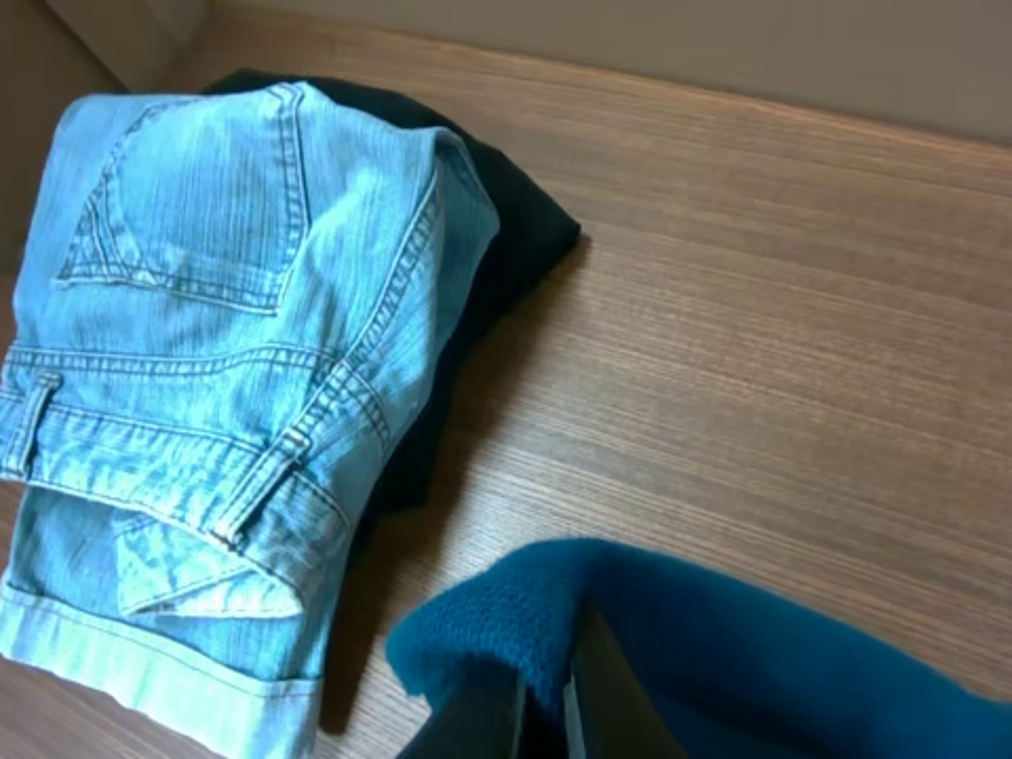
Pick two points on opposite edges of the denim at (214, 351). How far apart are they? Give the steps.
Physical size ≈ 30.4 cm
Endpoints: (94, 687), (310, 87)
Size in pixels = √((310 − 94)² + (687 − 87)²) = 638 px
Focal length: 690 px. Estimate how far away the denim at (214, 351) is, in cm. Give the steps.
Depth = focal length × physical size / size in pixels = 690 × 30.4 / 638 = 32.9 cm
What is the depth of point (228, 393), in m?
0.293
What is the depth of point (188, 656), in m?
0.314
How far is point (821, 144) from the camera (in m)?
0.385
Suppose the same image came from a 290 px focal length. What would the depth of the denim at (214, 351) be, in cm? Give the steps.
Depth = focal length × physical size / size in pixels = 290 × 30.4 / 638 = 13.8 cm
